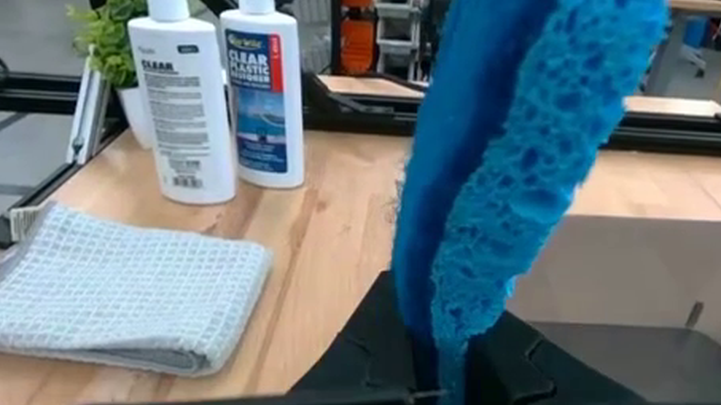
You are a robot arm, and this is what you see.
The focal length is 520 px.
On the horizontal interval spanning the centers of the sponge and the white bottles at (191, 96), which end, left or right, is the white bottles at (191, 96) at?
left
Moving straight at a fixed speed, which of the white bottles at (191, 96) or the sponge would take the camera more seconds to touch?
the white bottles
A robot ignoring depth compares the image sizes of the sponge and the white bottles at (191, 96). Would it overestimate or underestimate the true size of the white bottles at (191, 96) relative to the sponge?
underestimate
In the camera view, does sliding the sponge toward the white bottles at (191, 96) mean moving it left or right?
left
